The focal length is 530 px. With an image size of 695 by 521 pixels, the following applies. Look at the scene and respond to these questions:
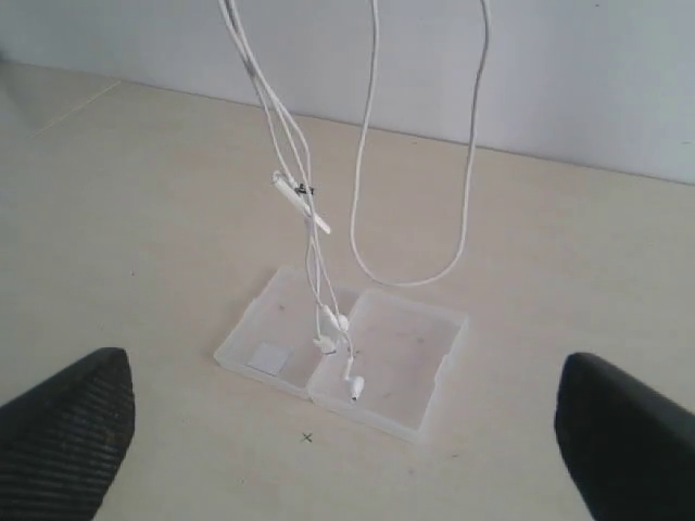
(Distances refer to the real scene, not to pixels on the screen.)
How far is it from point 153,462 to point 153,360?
0.10 meters

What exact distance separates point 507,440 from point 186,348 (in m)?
0.28

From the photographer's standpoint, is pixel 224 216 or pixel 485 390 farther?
pixel 224 216

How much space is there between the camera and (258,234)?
0.58 metres

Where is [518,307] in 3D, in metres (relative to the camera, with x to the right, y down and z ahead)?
(0.145, 0.058, 0.450)

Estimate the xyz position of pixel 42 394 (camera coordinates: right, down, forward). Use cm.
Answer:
(-5.2, 2.7, 9.2)

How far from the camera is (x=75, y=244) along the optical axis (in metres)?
0.63

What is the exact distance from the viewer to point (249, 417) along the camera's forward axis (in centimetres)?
42.2

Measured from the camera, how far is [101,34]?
90.0cm

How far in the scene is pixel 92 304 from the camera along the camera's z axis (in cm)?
54.8

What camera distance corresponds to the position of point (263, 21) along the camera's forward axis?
2.229 feet

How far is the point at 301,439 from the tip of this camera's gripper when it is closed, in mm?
306

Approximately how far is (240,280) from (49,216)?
1.026 feet

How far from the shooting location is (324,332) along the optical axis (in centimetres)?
46.7

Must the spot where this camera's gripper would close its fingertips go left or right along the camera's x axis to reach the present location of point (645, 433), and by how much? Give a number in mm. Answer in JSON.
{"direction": "right", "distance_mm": 50}

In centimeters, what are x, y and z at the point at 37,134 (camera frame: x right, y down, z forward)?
(-49.0, -16.7, 86.0)

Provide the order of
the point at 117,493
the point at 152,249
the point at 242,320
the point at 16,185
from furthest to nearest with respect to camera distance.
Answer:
the point at 16,185, the point at 152,249, the point at 242,320, the point at 117,493

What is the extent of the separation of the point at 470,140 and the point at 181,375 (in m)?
0.40

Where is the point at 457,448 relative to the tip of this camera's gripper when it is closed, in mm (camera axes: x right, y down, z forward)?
(78, 114, 254)

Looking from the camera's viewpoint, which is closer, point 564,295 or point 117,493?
point 117,493

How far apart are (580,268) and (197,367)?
0.34 m

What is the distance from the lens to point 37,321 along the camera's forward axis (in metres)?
0.54

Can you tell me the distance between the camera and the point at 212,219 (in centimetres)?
61.6

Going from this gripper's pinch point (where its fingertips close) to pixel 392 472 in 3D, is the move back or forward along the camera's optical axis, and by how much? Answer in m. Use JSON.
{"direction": "forward", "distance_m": 0.251}

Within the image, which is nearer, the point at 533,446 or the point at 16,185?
the point at 533,446

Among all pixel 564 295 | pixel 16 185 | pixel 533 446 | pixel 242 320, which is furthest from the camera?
pixel 16 185

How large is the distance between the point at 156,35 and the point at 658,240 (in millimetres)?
727
